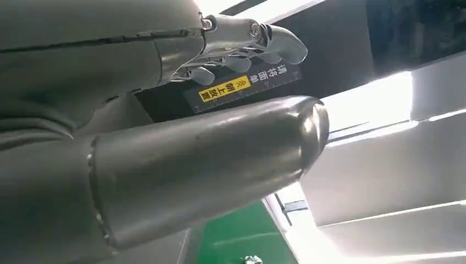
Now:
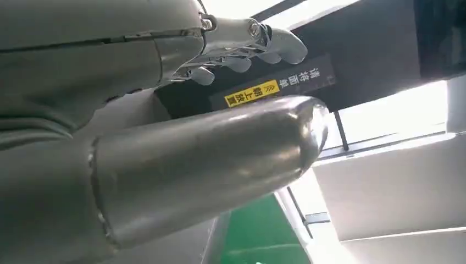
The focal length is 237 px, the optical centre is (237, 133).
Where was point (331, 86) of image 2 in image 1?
[298, 81]
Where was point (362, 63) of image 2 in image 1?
[325, 59]
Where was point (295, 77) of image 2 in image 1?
[264, 73]
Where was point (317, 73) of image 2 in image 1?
[285, 69]
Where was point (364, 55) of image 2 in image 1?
[325, 52]
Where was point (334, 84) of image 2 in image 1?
[300, 79]
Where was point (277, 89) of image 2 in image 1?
[248, 85]
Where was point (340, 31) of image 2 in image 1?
[303, 30]
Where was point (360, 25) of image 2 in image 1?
[321, 24]
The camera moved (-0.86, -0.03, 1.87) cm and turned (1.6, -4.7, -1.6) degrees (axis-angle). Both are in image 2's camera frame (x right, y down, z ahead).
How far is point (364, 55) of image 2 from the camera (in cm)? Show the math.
In image 1: (325, 52)
Lens distortion: small
With the camera's turn undone = (325, 52) rotated by (-1.6, 4.7, 1.6) degrees = (349, 59)
Shift in x = 349 − 364 = -15 px
Pixels from centre = 349 − 237 = 112 px
Depth = (focal length × move right − pixels from centre × move ahead) / shift = (237 × (-0.86) − 112 × 1.87) / (-15) = (-203.82 − 209.44) / (-15) = -413.26 / (-15) = 27.6 cm
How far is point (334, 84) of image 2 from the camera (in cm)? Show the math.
In image 1: (300, 79)
Lens distortion: small
With the camera's turn undone = (300, 79) rotated by (-1.6, 4.7, 1.6) degrees = (322, 87)
Shift in x = 322 − 334 = -12 px
Pixels from centre = 322 − 237 = 85 px
Depth = (focal length × move right − pixels from centre × move ahead) / shift = (237 × (-0.86) − 85 × 1.87) / (-12) = (-203.82 − 158.95) / (-12) = -362.77 / (-12) = 30.2 cm
